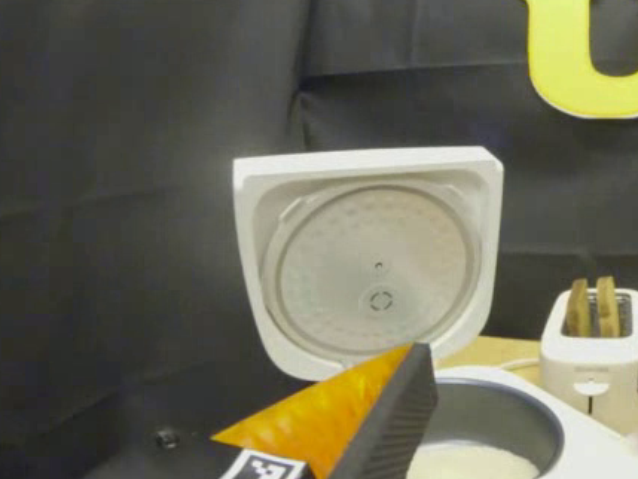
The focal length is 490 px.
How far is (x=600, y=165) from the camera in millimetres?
761

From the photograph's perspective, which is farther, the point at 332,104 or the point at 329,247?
the point at 332,104

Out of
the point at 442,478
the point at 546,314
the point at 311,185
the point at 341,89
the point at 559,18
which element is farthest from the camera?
the point at 341,89

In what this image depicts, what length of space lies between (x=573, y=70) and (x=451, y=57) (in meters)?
0.262

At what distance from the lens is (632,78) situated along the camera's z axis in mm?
672

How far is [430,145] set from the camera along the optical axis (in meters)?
0.949

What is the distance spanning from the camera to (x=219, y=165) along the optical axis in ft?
3.157

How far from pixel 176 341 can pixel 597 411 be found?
2.454 feet

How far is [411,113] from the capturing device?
96.0 centimetres

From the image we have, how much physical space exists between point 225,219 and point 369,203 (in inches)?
24.40

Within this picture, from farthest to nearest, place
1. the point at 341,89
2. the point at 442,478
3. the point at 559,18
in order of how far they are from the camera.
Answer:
1. the point at 341,89
2. the point at 559,18
3. the point at 442,478

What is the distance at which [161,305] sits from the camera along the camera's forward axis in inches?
35.14

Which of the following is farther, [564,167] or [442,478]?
[564,167]

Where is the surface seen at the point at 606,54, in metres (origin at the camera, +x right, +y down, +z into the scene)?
(0.522, -0.393, 0.701)

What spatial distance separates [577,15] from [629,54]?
0.451 ft

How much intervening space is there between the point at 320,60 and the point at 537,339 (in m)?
0.873

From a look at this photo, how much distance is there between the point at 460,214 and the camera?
1.478 ft

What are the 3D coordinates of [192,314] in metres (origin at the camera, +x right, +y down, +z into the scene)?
(-0.267, 0.176, 0.942)

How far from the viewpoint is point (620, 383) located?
45.9 cm

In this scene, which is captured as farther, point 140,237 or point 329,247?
point 140,237

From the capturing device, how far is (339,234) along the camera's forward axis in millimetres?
424

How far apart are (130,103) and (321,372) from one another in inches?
24.43

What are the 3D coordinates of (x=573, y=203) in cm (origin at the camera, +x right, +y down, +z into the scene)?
(48.3, -7.0, 81.1)
